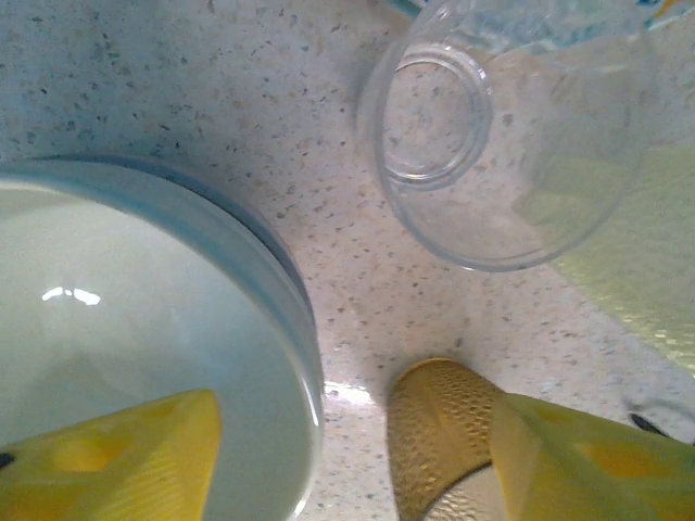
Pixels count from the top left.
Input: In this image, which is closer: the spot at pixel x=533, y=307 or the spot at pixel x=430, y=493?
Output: spot at pixel x=430, y=493
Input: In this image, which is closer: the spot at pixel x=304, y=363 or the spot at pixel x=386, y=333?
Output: spot at pixel x=304, y=363
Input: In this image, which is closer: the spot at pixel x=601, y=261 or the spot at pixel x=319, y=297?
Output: spot at pixel x=601, y=261
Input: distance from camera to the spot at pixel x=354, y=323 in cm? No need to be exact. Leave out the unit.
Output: 20
